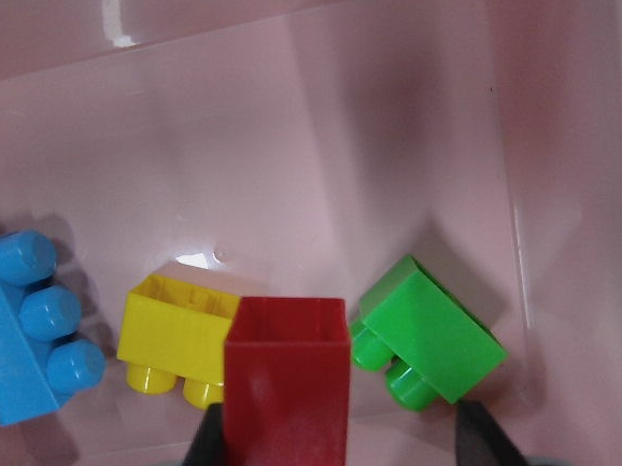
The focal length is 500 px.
Out of point (575,186) and point (292,397), which is closer in?
point (292,397)
i need the depth for point (305,33)
I need it in centimeters. A rough figure will do. Leave out the unit.
25
Camera-to-point (477,112) range, in centimeters? A rough figure will do. Leave out the unit.
25
